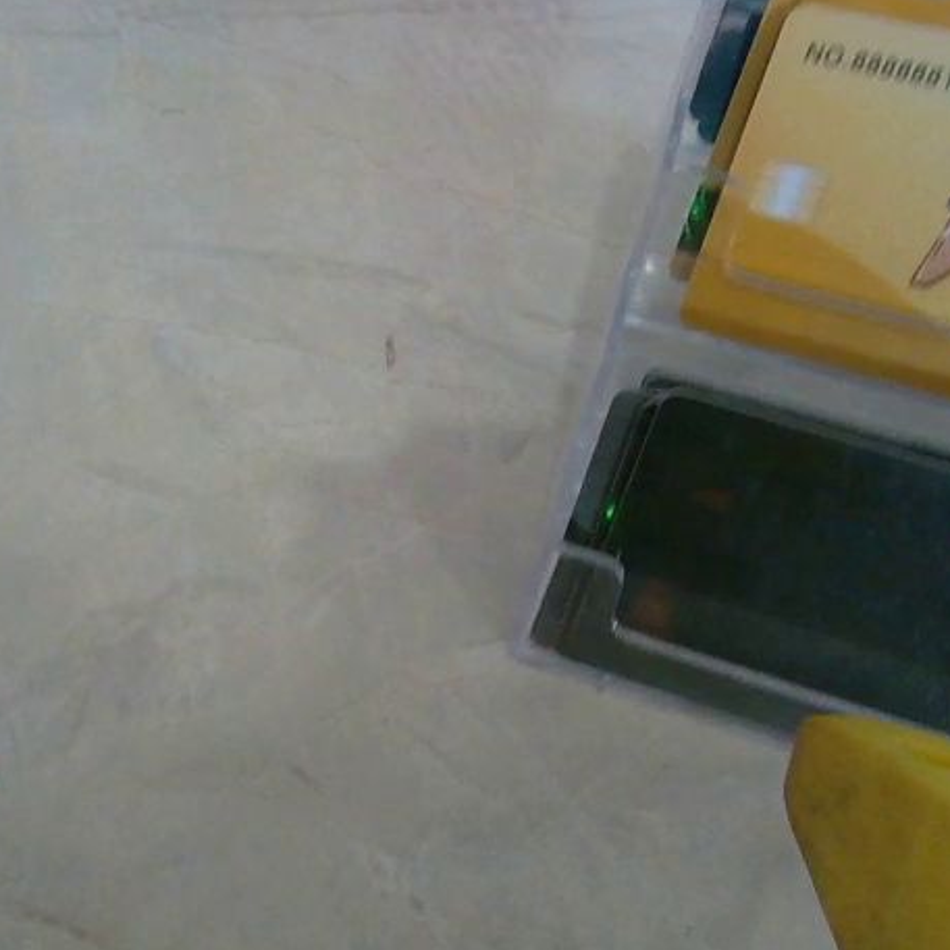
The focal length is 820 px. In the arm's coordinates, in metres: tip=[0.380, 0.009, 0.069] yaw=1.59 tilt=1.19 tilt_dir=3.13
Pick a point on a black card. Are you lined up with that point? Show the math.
Black card: at (838, 560)
Spot straight below the gripper: (349, 889)
Gap right in the picture ≈ 0.076 m
Gap up in the picture ≈ 0.040 m
Picture right, in the arm's axes = (cos(yaw), sin(yaw)) = (cos(1.59), sin(1.59)) = (-0.019, 1.000)
Picture up, in the arm's axes = (-sin(yaw), cos(yaw)) = (-1.000, -0.019)
Move = gap right × picture right + gap up × picture up = 0.076 × (-0.019, 1.000) + 0.040 × (-1.000, -0.019) = (-0.041, 0.075) m
New position = tip + move = (0.380, 0.009) + (-0.041, 0.075) = (0.339, 0.084) m
Length of the move = √((-0.041)² + 0.075²) = 0.085 m
Lined up (within 0.02 m)? 0.085 ≥ 0.02, so no
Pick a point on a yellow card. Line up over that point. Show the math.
Yellow card: at (878, 186)
Spot straight below the gripper: (349, 889)
Gap right in the picture ≈ 0.080 m
Gap up in the picture ≈ 0.085 m
Picture right, in the arm's axes = (cos(yaw), sin(yaw)) = (cos(1.59), sin(1.59)) = (-0.019, 1.000)
Picture up, in the arm's axes = (-sin(yaw), cos(yaw)) = (-1.000, -0.019)
Move = gap right × picture right + gap up × picture up = 0.080 × (-0.019, 1.000) + 0.085 × (-1.000, -0.019) = (-0.087, 0.078) m
New position = tip + move = (0.380, 0.009) + (-0.087, 0.078) = (0.293, 0.087) m
Length of the move = √((-0.087)² + 0.078²) = 0.117 m
Lined up already (within 0.02 m)? 0.117 ≥ 0.02, so no
